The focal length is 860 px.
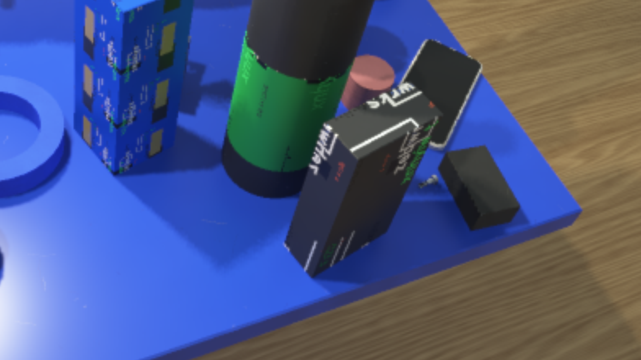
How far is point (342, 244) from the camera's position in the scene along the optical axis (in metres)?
0.710

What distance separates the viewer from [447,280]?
1.499 m

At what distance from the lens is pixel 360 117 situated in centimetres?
61.9

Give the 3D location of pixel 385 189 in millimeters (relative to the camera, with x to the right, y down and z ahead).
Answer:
(51, 7, 677)

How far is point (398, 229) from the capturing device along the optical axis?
0.771m

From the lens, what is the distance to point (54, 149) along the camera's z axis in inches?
28.18

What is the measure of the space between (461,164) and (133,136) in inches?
11.70

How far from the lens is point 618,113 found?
184.7 cm

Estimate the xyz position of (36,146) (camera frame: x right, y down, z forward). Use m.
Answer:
(-0.233, -0.028, 0.714)

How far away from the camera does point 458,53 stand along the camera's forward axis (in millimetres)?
916

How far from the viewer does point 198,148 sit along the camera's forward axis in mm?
778

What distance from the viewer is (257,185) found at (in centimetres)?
74.9

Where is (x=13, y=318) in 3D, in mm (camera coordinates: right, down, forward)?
(-225, 101, 651)
